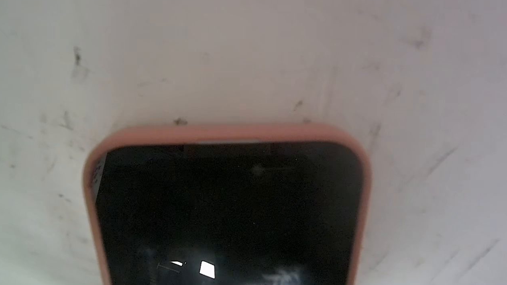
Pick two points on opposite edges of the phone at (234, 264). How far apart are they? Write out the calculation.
True span ≈ 7.3 cm
Opposite edges: (98, 264), (358, 264)
Span in pixels = 358 − 98 = 260 px
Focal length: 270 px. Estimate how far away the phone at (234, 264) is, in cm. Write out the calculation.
Depth = focal length × true span ÷ span in pixels = 270 × 7.3 ÷ 260 = 7.6 cm
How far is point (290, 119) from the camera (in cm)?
7.6
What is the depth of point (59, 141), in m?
0.076
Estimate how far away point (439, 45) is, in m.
0.070
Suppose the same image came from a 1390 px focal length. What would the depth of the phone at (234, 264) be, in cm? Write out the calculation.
Depth = focal length × true span ÷ span in pixels = 1390 × 7.3 ÷ 260 = 39.0 cm
